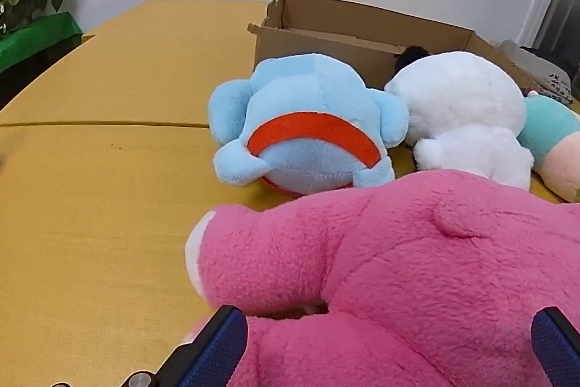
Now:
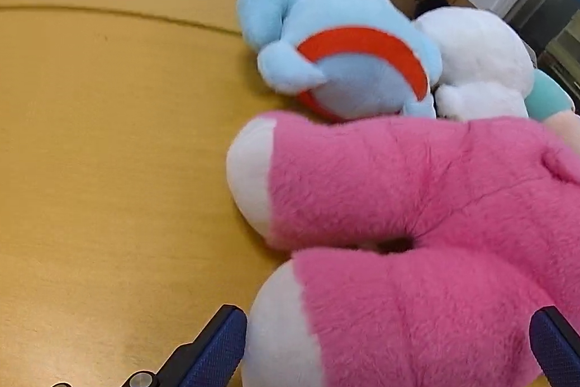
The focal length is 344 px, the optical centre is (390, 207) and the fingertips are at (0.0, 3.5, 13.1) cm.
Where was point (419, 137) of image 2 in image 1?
[321, 212]
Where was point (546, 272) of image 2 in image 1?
[414, 338]
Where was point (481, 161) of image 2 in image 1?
[365, 229]
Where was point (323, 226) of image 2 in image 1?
[238, 297]
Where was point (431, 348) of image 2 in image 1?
out of view
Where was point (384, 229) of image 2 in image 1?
[293, 297]
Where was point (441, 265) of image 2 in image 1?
[313, 330]
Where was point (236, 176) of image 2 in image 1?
[188, 261]
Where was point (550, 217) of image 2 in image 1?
[417, 280]
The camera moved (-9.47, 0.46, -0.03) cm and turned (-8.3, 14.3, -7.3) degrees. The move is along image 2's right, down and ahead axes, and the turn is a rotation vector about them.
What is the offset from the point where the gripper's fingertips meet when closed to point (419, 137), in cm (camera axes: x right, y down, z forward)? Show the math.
Same point in image 1: (321, 212)
Lens distortion: small
With the camera's turn undone = (321, 212) rotated by (8.3, -14.3, 7.3) degrees = (227, 144)
Shift in x = 227 − 419 = -192 px
Pixels from centre = 227 − 390 = -163 px
Depth = (focal length × move right − pixels from centre × move ahead) ÷ shift = (344 × (-9.47) − (-163) × (-0.03)) ÷ (-192) = (-3257.68 − 4.89) ÷ (-192) = -3262.57 ÷ (-192) = 17.0 cm
Right of the camera = (x − centre x) × depth ÷ focal length = (419 − 390) × 17.0 ÷ 344 = 1.4 cm
Down from the camera = (y − centre y) × depth ÷ focal length = (137 − 207) × 17.0 ÷ 344 = -3.5 cm
From the fingertips = (right, down, depth) − fingertips = (1.4, -3.5, 17.0) − (0.0, 3.5, 13.1) = (1.4, -7.0, 3.9) cm
Between the fingers? no
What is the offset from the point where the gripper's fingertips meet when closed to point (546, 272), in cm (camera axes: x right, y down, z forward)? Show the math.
Same point in image 1: (414, 338)
Lens distortion: significant, but it mostly cancels in the depth
With the camera's turn undone = (414, 338) rotated by (8.3, -14.3, 7.3) degrees = (315, 282)
Shift in x = 315 − 546 = -231 px
Pixels from centre = 315 − 390 = -75 px
Depth = (focal length × move right − pixels from centre × move ahead) ÷ shift = (344 × (-9.47) − (-75) × (-0.03)) ÷ (-231) = (-3257.68 − 2.25) ÷ (-231) = -3259.93 ÷ (-231) = 14.1 cm
Right of the camera ≈ 7.0 cm
Down from the camera ≈ 2.9 cm
From the fingertips = (right, down, depth) − fingertips = (7.0, 2.9, 14.1) − (0.0, 3.5, 13.1) = (7.0, -0.6, 1.0) cm
Between the fingers? no
